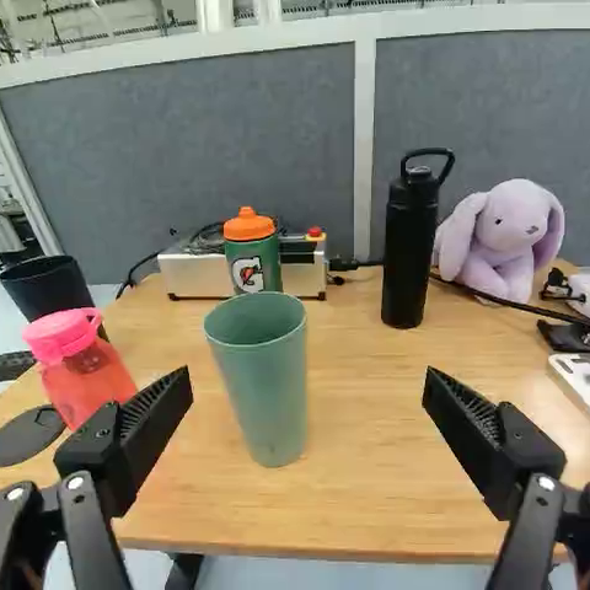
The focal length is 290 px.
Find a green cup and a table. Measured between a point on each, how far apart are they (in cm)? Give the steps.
Green cup: at (258, 393), depth ~ 24.0 cm
Table: at (382, 497), depth ~ 26.8 cm
Difference in the image plane ~ 15.1 cm
Depth difference = 26.8 - 24.0 = 2.8 cm
Straight-line distance = sqrt(difference in the image plane**2 + depth difference**2) = sqrt(15.1**2 + 2.8**2) = 15.4 cm
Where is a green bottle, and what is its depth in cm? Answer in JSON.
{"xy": [253, 263], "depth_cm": 38.6}
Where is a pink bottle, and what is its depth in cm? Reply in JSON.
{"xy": [90, 375], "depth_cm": 26.3}
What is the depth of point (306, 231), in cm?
74.5
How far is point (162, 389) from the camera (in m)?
0.151
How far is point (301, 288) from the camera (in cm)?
58.5
